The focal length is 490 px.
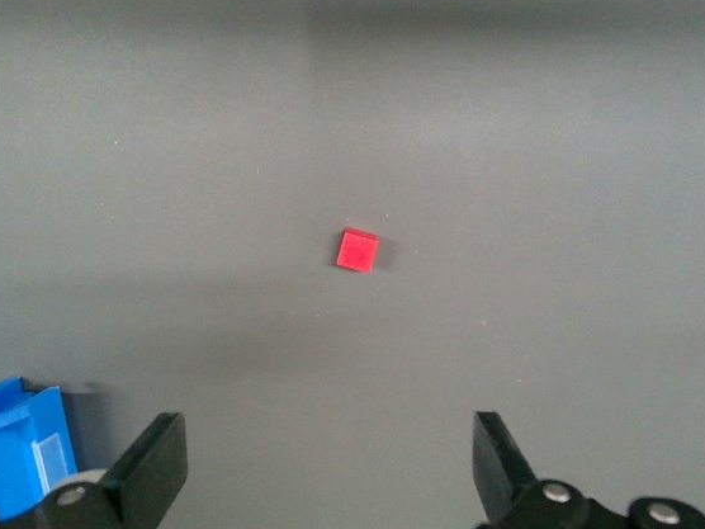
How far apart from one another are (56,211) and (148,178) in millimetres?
114

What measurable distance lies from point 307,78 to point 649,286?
444 mm

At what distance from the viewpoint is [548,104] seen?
51.2 centimetres

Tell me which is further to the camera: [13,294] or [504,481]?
[13,294]

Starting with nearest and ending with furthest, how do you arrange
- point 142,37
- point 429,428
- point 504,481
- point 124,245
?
point 504,481
point 142,37
point 124,245
point 429,428

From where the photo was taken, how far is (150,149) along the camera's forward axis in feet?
1.730

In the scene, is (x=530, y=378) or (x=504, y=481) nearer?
(x=504, y=481)

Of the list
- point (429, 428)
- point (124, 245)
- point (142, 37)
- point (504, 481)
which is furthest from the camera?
point (429, 428)

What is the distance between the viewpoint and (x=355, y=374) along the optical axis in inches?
22.81

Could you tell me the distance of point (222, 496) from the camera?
617 mm

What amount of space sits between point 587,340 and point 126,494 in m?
0.557

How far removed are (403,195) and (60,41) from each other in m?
0.397

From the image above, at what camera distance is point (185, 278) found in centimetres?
55.7

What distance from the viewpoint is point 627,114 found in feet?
1.682

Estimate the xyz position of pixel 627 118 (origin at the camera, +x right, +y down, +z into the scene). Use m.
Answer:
(0.291, -0.155, 0.514)

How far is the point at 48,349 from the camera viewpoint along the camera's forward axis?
578 mm

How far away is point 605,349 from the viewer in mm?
569

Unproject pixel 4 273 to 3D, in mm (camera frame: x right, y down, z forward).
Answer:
(-401, 10, 559)

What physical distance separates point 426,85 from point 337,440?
42.2 cm

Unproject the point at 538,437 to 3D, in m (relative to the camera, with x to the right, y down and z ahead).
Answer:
(0.224, 0.208, 0.593)

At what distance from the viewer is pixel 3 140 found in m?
0.527

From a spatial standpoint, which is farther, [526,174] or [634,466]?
[634,466]

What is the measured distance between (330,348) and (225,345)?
0.123 metres
